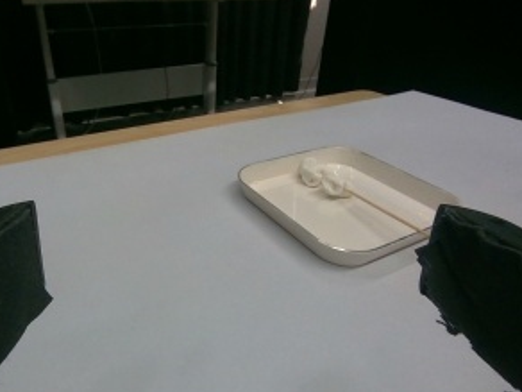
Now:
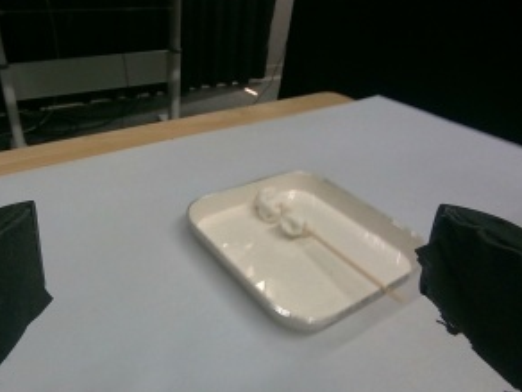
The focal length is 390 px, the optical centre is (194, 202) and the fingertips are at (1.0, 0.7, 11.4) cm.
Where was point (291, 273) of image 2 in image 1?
[335, 225]
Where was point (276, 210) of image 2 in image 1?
[318, 175]
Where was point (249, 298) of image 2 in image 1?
[297, 242]
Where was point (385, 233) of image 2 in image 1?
[420, 194]
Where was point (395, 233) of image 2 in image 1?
[429, 193]
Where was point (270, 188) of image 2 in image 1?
[312, 158]
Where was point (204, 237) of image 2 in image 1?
[255, 192]
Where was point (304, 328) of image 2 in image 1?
[348, 263]
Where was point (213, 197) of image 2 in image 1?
[261, 166]
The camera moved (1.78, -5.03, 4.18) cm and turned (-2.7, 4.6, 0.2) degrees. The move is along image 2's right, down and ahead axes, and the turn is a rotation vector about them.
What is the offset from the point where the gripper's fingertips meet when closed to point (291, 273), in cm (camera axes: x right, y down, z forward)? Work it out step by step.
Same point in image 1: (335, 225)
Lens distortion: small
Without the rotation = (335, 225) rotated by (2.7, -4.6, -0.2) degrees = (300, 206)
Parallax in y = 206 - 273 = -67 px
Pixels from centre = 206 - 202 = 4 px
Depth = (focal length * move down - pixels from centre * move ahead) / parallax = (390 * (-5.03) - 4 * 4.18) / (-67) = (-1961.7 - 16.72) / (-67) = -1978.42 / (-67) = 29.5 cm
Right of the camera = (x - centre x) * depth / focal length = (291 - 194) * 29.5 / 390 = 7.3 cm
Down from the camera = (y - centre y) * depth / focal length = (273 - 202) * 29.5 / 390 = 5.4 cm
Offset = (right, down, depth) - fingertips = (7.3, 5.4, 29.5) - (1.0, 0.7, 11.4) = (6.3, 4.7, 18.1) cm
Between the fingers? no
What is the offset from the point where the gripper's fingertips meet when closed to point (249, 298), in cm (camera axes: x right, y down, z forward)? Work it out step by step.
Same point in image 1: (297, 242)
Lens distortion: small
Without the rotation = (297, 242) rotated by (2.7, -4.6, -0.2) degrees = (264, 223)
Parallax in y = 223 - 298 = -75 px
Pixels from centre = 223 - 202 = 21 px
Depth = (focal length * move down - pixels from centre * move ahead) / parallax = (390 * (-5.03) - 21 * 4.18) / (-75) = (-1961.7 - 87.78) / (-75) = -2049.48 / (-75) = 27.3 cm
Right of the camera = (x - centre x) * depth / focal length = (249 - 194) * 27.3 / 390 = 3.9 cm
Down from the camera = (y - centre y) * depth / focal length = (298 - 202) * 27.3 / 390 = 6.7 cm
Offset = (right, down, depth) - fingertips = (3.9, 6.7, 27.3) - (1.0, 0.7, 11.4) = (2.9, 6.0, 15.9) cm
Between the fingers? no
